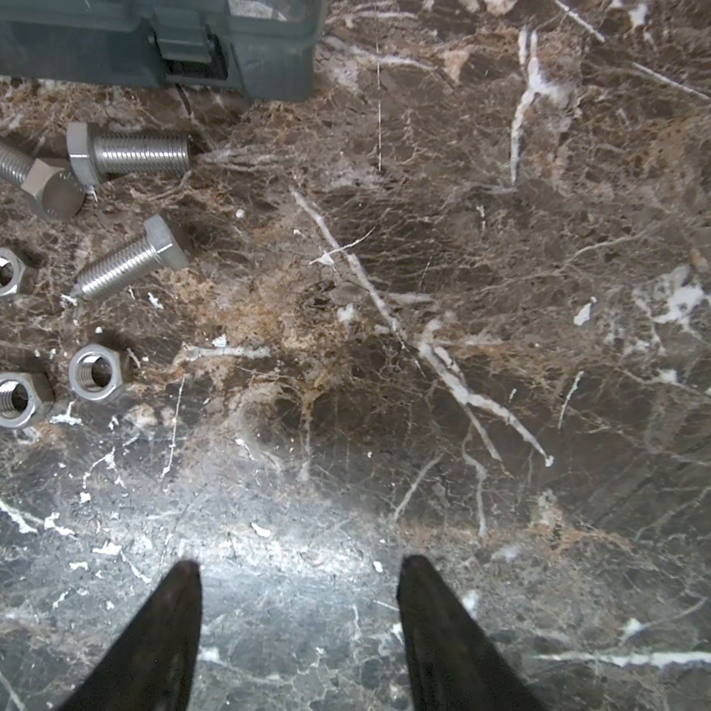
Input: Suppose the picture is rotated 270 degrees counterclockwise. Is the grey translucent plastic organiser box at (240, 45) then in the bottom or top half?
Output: Top
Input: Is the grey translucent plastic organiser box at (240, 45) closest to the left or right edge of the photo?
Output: Left
